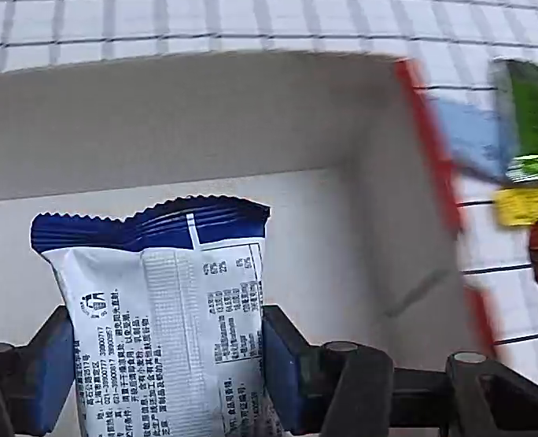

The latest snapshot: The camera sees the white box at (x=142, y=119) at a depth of twenty-nine centimetres.
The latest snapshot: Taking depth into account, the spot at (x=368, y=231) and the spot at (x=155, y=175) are thirteen centimetres apart.
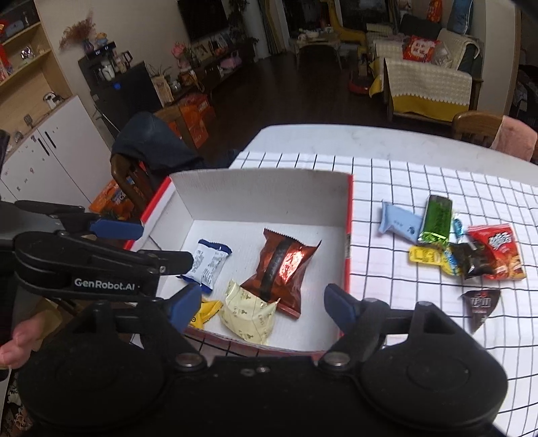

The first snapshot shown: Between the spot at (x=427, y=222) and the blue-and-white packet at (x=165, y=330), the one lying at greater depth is the spot at (x=427, y=222).
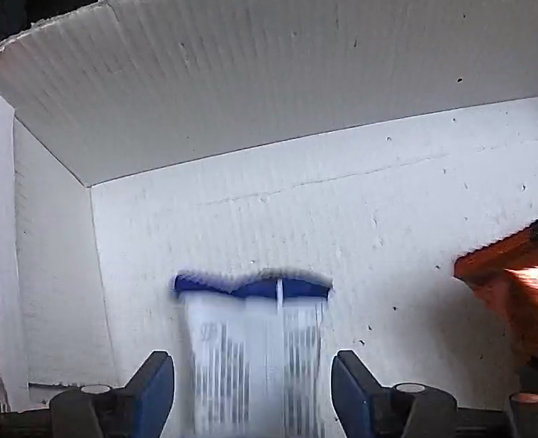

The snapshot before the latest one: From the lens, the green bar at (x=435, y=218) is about thirty-two centimetres away.
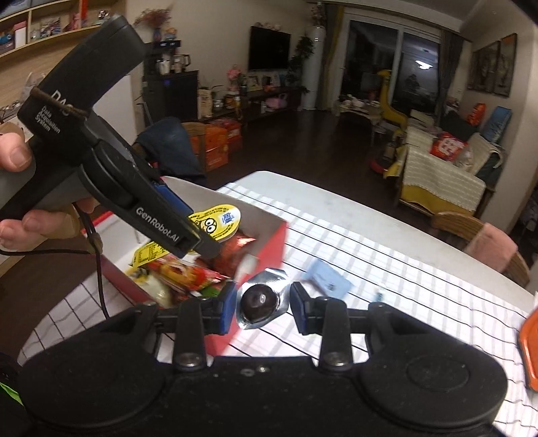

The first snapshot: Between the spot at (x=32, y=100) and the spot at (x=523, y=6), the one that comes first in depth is the spot at (x=32, y=100).
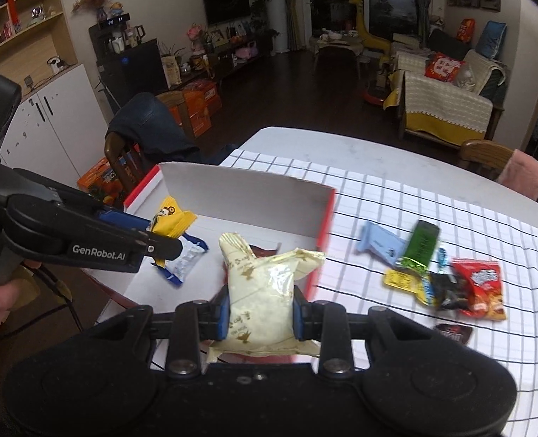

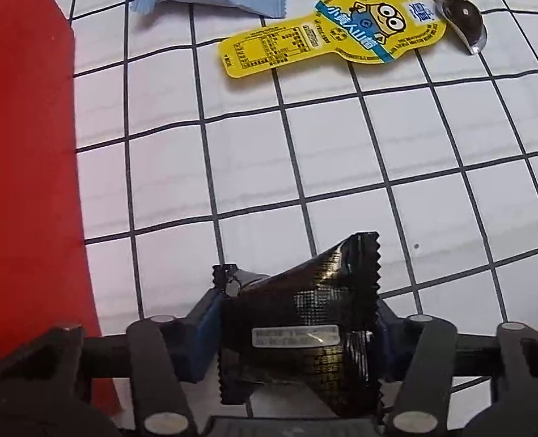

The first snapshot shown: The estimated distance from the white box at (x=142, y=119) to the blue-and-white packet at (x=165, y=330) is eighteen centimetres.
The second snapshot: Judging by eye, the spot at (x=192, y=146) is one hundred two centimetres from the camera.
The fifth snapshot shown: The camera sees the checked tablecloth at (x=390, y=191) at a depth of forty-six centimetres.
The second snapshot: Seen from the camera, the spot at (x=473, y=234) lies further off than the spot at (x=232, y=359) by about twenty-four centimetres.
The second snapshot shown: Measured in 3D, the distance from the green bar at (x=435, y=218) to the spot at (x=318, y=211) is nineteen centimetres.
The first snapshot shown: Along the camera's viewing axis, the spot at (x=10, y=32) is thirty-eight centimetres out.
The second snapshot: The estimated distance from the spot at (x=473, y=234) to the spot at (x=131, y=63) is two hundred fifty-two centimetres.
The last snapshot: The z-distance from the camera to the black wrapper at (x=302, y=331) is thirteen centimetres.
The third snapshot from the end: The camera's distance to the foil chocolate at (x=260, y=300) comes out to thirteen centimetres.
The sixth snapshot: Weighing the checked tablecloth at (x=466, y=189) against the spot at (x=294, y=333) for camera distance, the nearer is the spot at (x=294, y=333).
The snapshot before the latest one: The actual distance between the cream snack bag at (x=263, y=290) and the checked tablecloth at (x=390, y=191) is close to forty-one centimetres.
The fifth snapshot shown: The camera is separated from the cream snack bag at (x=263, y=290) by thirteen centimetres.
